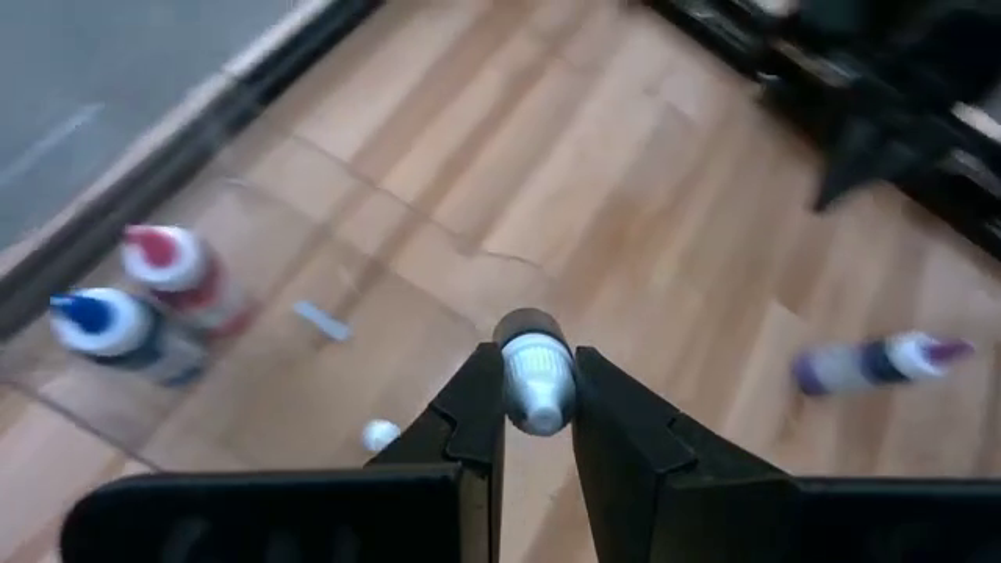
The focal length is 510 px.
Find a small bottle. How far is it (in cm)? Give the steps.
Position in the image: (110, 326)
Endpoints: (116, 366), (138, 299)
Size in the image = sqrt((138 - 116)**2 + (366 - 299)**2) = 71 px
Real size ~ 3.1 cm
Depth = focal length * real size / size in the image = 510 * 3.1 / 71 = 22.3 cm
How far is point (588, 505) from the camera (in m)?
0.089
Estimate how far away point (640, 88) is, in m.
0.453
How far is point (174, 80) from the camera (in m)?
0.346
